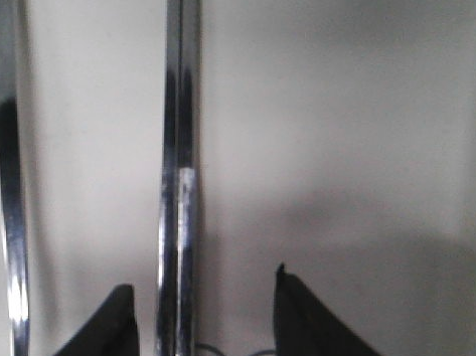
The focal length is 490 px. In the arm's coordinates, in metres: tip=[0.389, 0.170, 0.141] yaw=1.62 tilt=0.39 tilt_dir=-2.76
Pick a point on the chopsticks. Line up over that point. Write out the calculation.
Chopsticks: pixel (178, 204)
Going straight down, the gripper lands at: (221, 291)
Offset right in the picture ~ -0.012 m
Offset up in the picture ~ 0.026 m
Picture right, in the arm's axes = (cos(yaw), sin(yaw)) = (cos(1.62), sin(1.62)) = (-0.049, 0.999)
Picture up, in the arm's axes = (-sin(yaw), cos(yaw)) = (-0.999, -0.049)
Move = offset right * picture right + offset up * picture up = -0.012 * (-0.049, 0.999) + 0.026 * (-0.999, -0.049) = (-0.025, -0.013) m
New position = tip + move = (0.389, 0.170) + (-0.025, -0.013) = (0.364, 0.157) m
Length of the move = sqrt((-0.025)**2 + (-0.013)**2) = 0.028 m
Lined up before moving (within 0.02 m)? 0.028 >= 0.02, so no
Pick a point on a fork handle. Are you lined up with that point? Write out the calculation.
Fork handle: pixel (7, 174)
Going straight down, the gripper lands at: (221, 291)
Offset right in the picture ~ -0.061 m
Offset up in the picture ~ 0.035 m
Picture right, in the arm's axes = (cos(yaw), sin(yaw)) = (cos(1.62), sin(1.62)) = (-0.049, 0.999)
Picture up, in the arm's axes = (-sin(yaw), cos(yaw)) = (-0.999, -0.049)
Move = offset right * picture right + offset up * picture up = -0.061 * (-0.049, 0.999) + 0.035 * (-0.999, -0.049) = (-0.032, -0.063) m
New position = tip + move = (0.389, 0.170) + (-0.032, -0.063) = (0.357, 0.107) m
Length of the move = sqrt((-0.032)**2 + (-0.063)**2) = 0.071 m
Lined up (within 0.02 m)? 0.071 >= 0.02, so no
